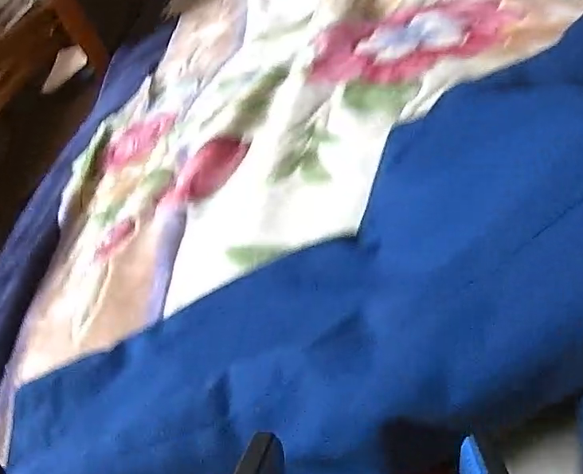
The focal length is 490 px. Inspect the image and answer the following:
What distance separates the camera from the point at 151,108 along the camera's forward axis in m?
0.574

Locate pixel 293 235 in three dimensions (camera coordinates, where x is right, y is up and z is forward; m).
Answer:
(0.001, 0.001, 0.271)

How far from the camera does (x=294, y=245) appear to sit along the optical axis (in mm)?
265

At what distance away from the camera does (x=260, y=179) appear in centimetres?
33.0

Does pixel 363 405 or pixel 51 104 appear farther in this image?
pixel 51 104

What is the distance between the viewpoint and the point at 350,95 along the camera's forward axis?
0.366 metres

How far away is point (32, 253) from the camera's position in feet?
1.333

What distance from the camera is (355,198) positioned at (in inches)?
10.66

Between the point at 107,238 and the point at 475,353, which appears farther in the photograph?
the point at 107,238

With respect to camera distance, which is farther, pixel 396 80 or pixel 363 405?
pixel 396 80

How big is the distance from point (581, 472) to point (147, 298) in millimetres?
250

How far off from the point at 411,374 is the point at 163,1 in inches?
47.29

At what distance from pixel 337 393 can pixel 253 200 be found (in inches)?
7.08

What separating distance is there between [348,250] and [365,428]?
0.093 meters

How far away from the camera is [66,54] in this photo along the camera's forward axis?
1.234 meters

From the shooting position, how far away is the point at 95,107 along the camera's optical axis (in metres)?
0.712

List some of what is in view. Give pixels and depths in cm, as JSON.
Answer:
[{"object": "blazer", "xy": [544, 270], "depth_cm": 14.6}]

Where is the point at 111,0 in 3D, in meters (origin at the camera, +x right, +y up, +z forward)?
(-0.407, 0.530, 0.948)
